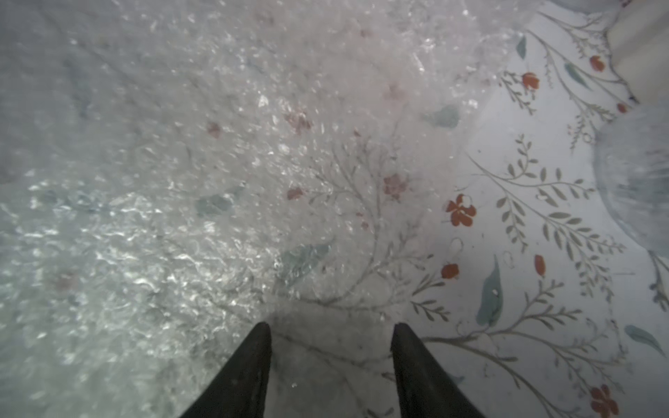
**Distance of pixel column 478, row 326 from the lens? Roughly is fine.**
11 centimetres.

**What distance is pixel column 205, row 370 from the camera at? Roughly is fine.**
10 centimetres.

**Could you work out the distance between pixel column 561, row 309 and pixel column 352, row 197? Roughly is fine.**
12 centimetres.

